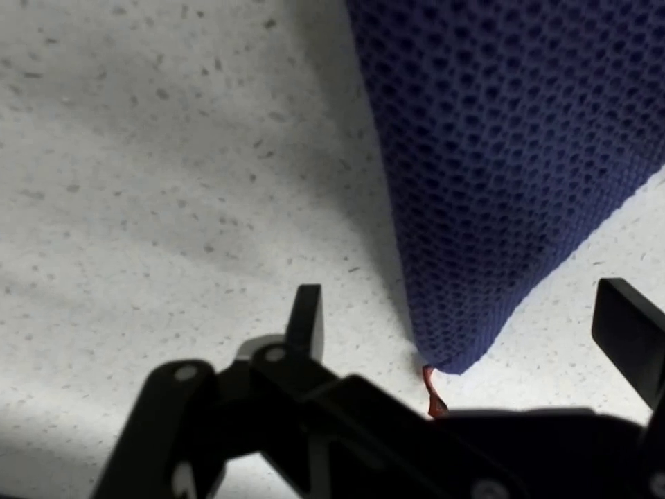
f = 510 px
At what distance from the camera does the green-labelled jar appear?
Not in frame.
Which is further into the scene, the thin red strip or the spot at (283, 183)?
The thin red strip.
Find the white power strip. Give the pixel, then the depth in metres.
No white power strip visible.
